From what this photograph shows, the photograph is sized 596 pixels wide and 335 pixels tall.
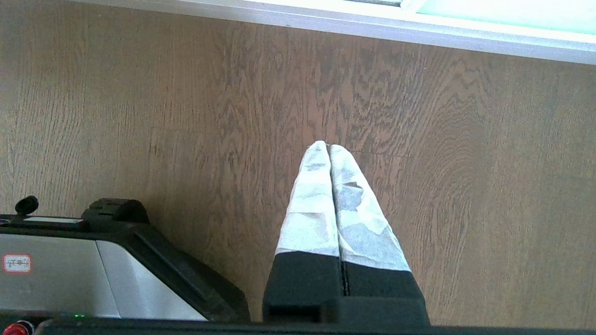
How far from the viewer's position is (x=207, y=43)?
1.856 feet

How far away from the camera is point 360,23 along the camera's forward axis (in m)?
0.516

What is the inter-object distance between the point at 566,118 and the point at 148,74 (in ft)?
2.659

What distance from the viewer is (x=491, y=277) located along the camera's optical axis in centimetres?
60.4

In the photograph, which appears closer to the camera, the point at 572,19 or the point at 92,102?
the point at 572,19

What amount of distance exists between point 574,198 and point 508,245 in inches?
6.23

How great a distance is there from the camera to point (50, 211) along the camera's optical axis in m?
0.593

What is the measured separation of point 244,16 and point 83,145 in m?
0.400

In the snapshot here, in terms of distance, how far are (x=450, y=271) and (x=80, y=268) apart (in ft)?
2.090

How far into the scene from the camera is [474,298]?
607 millimetres

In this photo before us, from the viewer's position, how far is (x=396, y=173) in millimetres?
586

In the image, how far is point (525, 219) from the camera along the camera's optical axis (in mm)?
594

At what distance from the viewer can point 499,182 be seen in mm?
588

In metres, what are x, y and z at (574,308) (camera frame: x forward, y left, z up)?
(0.609, -0.560, -0.287)

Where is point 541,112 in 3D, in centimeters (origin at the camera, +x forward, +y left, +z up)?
(57.5, -46.6, 10.8)

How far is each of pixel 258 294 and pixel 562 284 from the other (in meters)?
0.618

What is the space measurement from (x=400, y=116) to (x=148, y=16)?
0.514 meters

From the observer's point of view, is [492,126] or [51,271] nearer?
[51,271]

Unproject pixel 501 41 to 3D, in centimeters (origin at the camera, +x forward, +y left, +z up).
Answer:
(52.7, -35.7, 22.4)

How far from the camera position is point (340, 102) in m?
0.574

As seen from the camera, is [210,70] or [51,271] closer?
[51,271]
